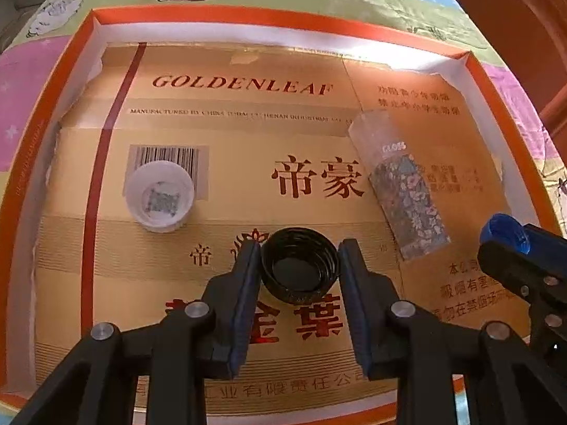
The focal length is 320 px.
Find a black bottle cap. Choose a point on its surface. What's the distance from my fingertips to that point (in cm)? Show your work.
Where the fingertips would meet: pixel (301, 250), depth ≈ 13.1 cm
Black bottle cap: pixel (299, 261), depth ≈ 12.9 cm
Forward = object depth - fingertip depth = 12.9 - 13.1 = -0.2 cm
Right of the fingertips ≈ 0.0 cm
Down from the fingertips ≈ 0.5 cm
Straight-line distance = sqrt(forward^2 + right^2 + down^2) = sqrt((-0.2)^2 + 0.0^2 + 0.5^2) = 0.5 cm
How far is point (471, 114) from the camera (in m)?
0.229
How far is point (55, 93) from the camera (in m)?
0.133
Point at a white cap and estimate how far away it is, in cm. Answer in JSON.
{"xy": [158, 189], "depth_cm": 12.8}
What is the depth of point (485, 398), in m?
0.050
